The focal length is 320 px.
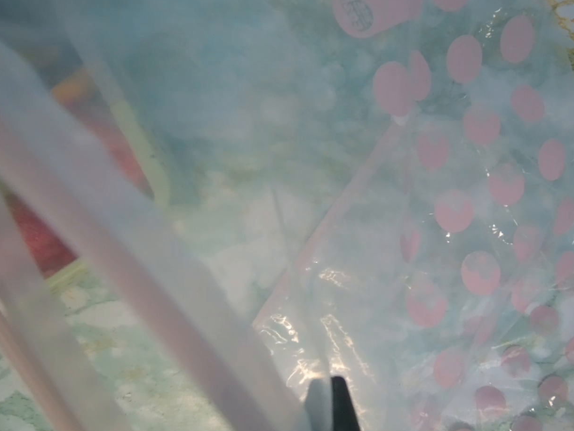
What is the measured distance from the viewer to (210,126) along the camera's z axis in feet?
0.891

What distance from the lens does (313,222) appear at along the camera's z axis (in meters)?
0.266

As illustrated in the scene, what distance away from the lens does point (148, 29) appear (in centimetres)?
27.5

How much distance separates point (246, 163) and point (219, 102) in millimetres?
53

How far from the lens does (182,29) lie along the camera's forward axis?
0.274 meters

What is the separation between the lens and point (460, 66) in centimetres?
26.0

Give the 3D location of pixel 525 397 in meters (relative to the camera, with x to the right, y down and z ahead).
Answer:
(0.205, 0.146, 0.253)

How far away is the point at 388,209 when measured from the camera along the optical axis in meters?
0.262

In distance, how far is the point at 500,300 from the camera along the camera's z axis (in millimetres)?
255

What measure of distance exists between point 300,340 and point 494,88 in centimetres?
26.1

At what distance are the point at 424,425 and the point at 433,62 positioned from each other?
288 mm

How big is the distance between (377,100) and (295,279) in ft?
0.516

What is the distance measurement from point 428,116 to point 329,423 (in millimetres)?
252

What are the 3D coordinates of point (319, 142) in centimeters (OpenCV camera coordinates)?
(3.0, -5.8, 26.6)

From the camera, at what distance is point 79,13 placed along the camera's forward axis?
0.276 meters

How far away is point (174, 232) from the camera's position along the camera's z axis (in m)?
0.271

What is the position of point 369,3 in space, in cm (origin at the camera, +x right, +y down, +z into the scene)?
(7.1, -16.9, 26.6)

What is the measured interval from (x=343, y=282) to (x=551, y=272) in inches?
7.09
